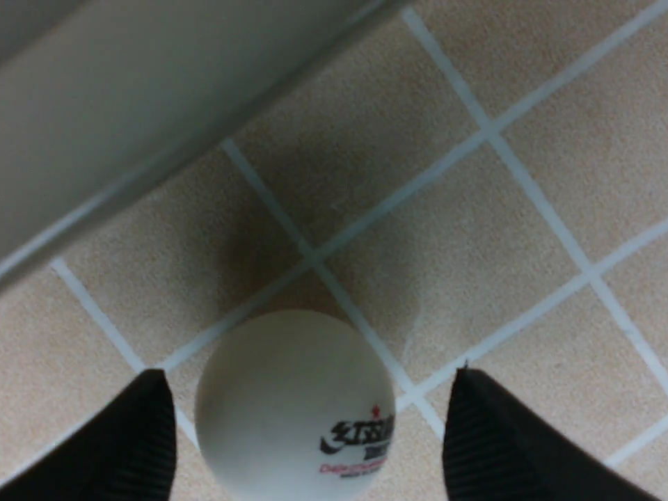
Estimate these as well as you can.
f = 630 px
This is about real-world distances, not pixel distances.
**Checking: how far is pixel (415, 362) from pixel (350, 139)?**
Just about 5.2 cm.

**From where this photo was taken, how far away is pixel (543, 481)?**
Close to 8.0 cm.

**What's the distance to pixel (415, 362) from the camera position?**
Roughly 14.4 cm.

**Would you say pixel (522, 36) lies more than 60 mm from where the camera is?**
yep

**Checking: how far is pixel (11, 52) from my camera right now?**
That's 13.5 cm.

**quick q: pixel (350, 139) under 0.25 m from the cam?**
yep

